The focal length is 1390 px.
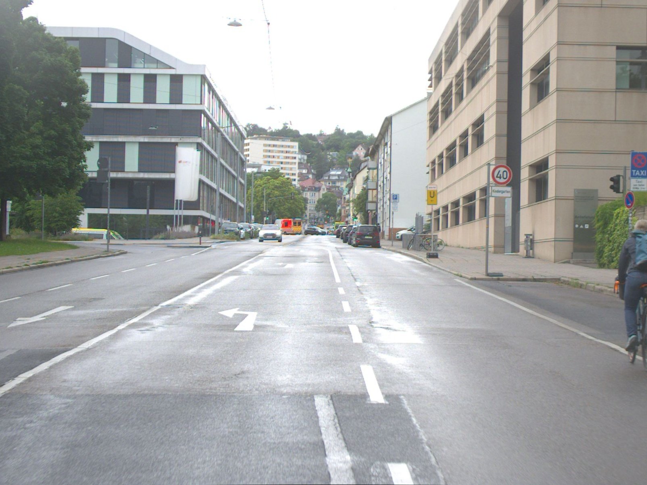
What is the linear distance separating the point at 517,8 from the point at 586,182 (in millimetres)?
19701

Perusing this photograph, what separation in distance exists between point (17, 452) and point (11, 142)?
189 ft

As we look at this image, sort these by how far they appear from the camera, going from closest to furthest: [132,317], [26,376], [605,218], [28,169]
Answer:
[26,376] → [132,317] → [605,218] → [28,169]

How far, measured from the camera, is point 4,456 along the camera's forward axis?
29.3ft

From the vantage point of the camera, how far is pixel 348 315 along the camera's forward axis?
22.1 meters

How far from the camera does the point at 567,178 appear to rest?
53873 millimetres

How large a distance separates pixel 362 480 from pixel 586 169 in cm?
4695

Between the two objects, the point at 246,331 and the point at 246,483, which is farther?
the point at 246,331

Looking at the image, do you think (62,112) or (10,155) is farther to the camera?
(62,112)

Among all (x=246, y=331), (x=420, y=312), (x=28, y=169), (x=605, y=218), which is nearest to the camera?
(x=246, y=331)

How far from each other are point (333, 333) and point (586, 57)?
37607 mm

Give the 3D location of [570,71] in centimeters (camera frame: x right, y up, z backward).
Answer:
(961, 662, -5395)

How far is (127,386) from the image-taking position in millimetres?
12620

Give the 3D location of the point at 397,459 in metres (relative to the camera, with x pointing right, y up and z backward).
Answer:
(0.47, -1.38, -8.85)

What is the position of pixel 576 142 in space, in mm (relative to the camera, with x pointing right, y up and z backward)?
(9851, 3869, -53903)

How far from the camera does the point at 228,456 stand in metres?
9.01

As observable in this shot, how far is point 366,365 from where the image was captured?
47.5ft

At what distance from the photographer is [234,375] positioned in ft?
43.9

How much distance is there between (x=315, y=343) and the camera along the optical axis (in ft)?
56.6

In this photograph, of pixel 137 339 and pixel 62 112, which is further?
pixel 62 112

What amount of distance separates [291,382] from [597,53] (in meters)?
43.3

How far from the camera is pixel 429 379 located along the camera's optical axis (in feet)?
44.0

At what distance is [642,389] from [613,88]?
42075mm
